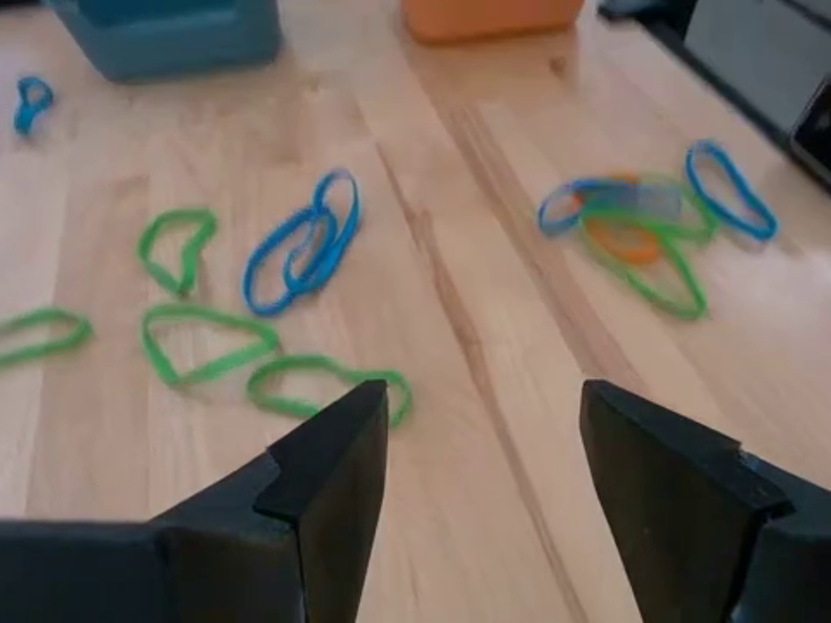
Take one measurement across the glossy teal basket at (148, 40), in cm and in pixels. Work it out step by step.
Real size ≈ 13.6 cm
Edge pixels: (77, 40), (281, 40)
Apparent size = 281 - 77 = 204 px
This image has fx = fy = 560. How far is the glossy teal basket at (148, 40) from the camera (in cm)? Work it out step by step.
Depth = focal length × real size / apparent size = 560 × 13.6 / 204 = 37.3 cm
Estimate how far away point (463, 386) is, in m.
0.246
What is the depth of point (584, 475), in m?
0.220
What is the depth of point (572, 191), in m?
0.320
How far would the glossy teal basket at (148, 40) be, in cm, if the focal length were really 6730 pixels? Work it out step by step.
Depth = focal length × real size / apparent size = 6730 × 13.6 / 204 = 448.7 cm
